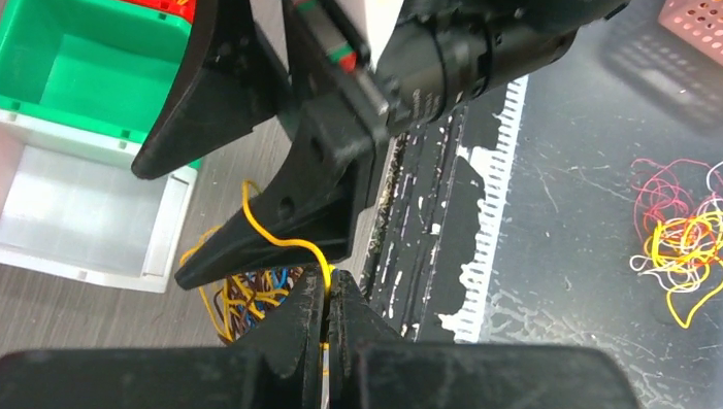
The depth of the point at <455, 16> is 17.6 centimetres.
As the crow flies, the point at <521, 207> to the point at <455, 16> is 38.4 centimetres.
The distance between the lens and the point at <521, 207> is 52.3 centimetres.
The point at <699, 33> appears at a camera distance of 59.3 centimetres.
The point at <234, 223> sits 17.6 centimetres from the camera.
